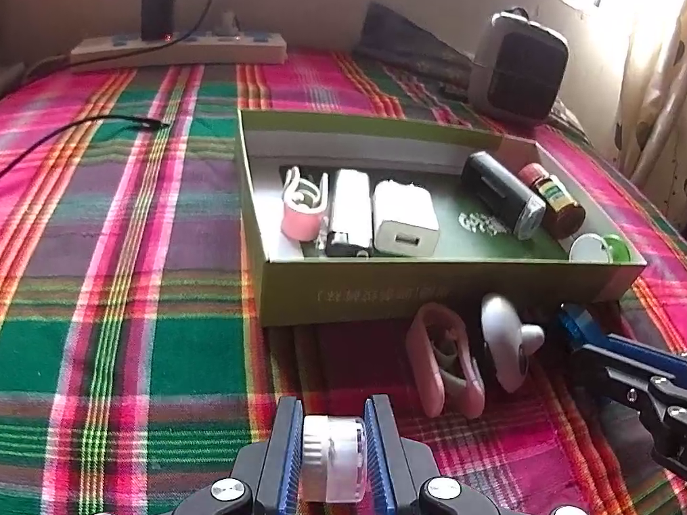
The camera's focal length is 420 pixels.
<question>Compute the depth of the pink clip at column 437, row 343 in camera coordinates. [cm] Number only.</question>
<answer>16.6</answer>
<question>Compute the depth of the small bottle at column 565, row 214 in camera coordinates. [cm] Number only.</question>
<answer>24.8</answer>
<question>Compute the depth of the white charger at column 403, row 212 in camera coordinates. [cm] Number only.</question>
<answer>20.7</answer>
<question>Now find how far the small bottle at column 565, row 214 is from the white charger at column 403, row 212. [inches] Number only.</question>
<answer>5.1</answer>
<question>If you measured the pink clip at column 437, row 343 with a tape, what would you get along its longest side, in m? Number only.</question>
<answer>0.046</answer>
